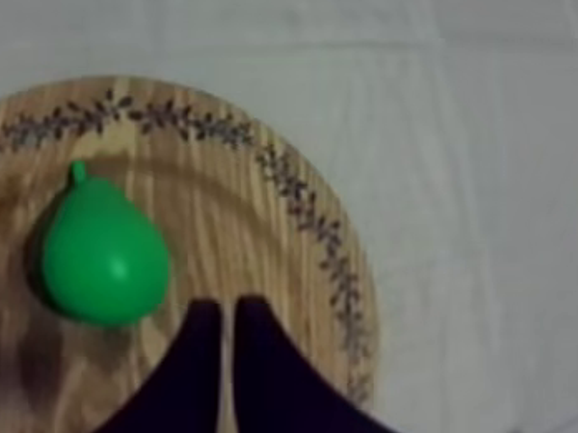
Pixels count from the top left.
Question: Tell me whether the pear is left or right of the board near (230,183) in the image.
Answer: Left.

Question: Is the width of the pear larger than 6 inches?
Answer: No.

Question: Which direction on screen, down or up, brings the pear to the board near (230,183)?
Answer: Up.

